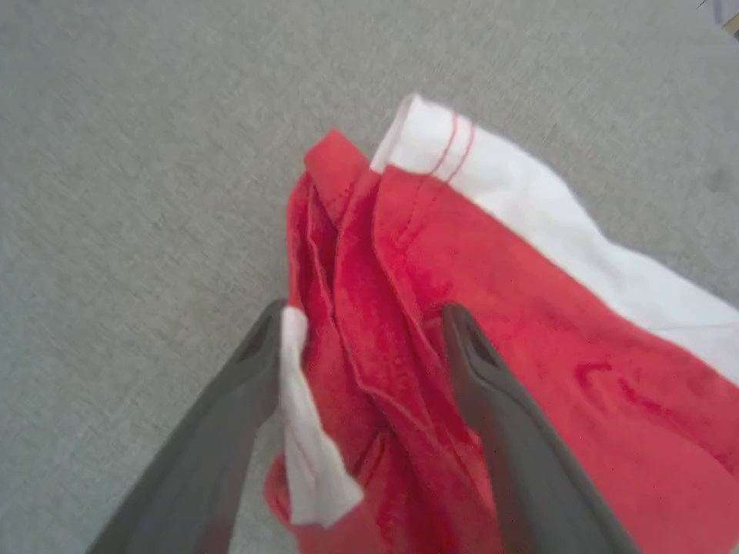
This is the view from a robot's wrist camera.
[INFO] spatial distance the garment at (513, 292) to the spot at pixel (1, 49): 0.226m
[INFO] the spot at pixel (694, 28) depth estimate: 0.197m
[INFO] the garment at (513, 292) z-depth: 0.128m
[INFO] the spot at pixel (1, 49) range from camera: 0.143m
